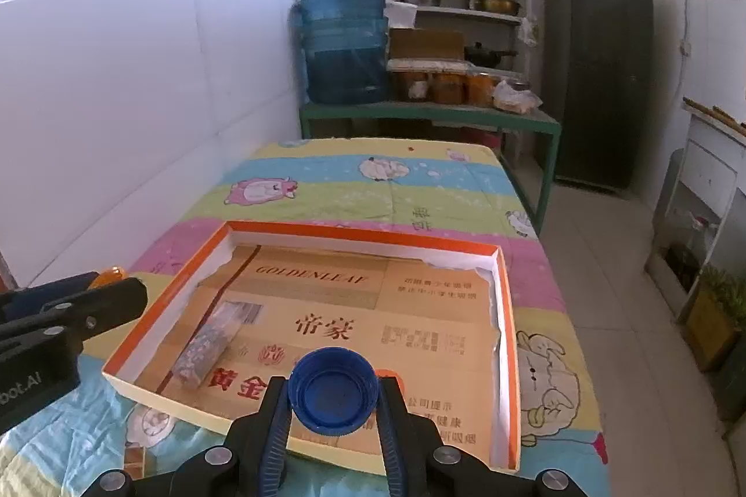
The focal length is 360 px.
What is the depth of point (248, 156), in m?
0.68
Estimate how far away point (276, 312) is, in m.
0.31
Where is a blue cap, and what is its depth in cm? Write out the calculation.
Location: (334, 390)
Endpoints: (333, 347), (333, 436)
Size in pixels = 436 - 347 = 89 px
True size ≈ 3.0 cm
Depth = focal length · true size / size in pixels = 360 · 3.0 / 89 = 12.1 cm
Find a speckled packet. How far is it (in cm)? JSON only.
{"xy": [204, 355], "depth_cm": 26.1}
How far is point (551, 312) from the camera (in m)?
0.29
